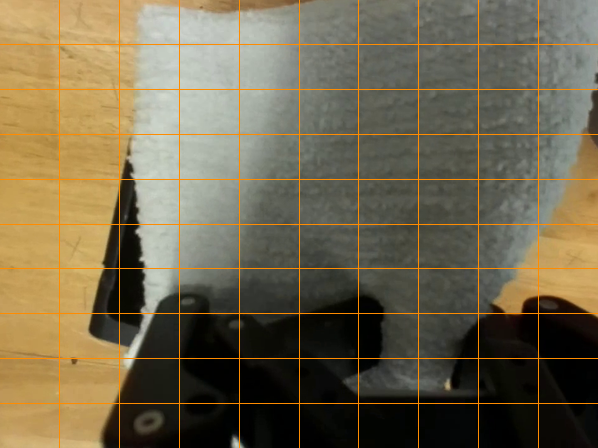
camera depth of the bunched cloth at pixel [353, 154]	13 cm
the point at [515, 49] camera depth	11 cm
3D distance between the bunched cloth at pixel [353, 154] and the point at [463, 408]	7 cm
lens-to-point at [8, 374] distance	34 cm
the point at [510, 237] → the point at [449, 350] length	4 cm
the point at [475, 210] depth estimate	12 cm
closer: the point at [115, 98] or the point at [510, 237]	the point at [510, 237]
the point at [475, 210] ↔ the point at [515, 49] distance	4 cm
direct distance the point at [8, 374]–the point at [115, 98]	23 cm
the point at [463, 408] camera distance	9 cm
